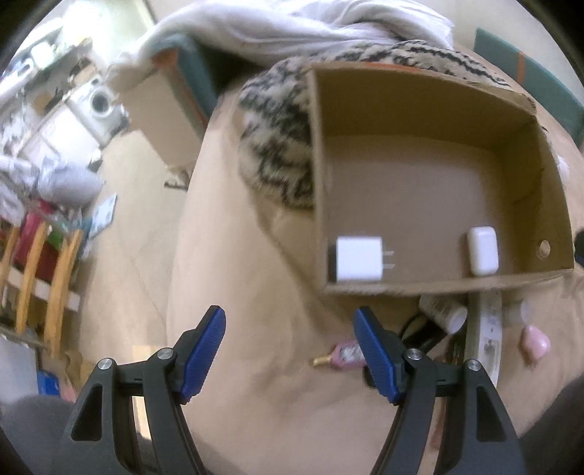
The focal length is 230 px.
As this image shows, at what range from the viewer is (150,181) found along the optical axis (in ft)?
3.577

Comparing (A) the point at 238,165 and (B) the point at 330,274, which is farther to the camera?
(A) the point at 238,165

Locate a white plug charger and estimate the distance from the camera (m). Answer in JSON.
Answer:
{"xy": [360, 258], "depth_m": 0.194}

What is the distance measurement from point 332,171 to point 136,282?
0.954 m

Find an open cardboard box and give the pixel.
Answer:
(431,285)

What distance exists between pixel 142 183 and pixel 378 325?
4.704 feet

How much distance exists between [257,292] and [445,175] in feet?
0.835

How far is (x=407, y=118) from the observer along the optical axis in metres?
0.196

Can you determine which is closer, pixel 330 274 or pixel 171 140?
pixel 330 274

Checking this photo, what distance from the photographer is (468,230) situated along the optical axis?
0.646 feet

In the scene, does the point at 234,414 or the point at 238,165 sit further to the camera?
the point at 238,165

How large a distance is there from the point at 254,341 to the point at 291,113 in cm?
26.1

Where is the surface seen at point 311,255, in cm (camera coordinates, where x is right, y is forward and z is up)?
(2.2, 22.6, -0.7)

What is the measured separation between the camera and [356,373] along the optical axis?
0.172 metres

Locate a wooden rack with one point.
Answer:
[57,295]

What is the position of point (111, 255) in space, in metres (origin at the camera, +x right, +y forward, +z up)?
(-0.946, 0.918, -0.034)

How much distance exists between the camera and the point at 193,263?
0.251m

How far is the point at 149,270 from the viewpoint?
82.9 cm

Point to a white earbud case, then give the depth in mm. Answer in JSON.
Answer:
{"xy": [483, 250], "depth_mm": 174}

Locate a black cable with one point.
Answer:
(420, 336)

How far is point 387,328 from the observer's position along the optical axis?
0.604ft

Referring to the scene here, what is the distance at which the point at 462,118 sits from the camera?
0.167 metres
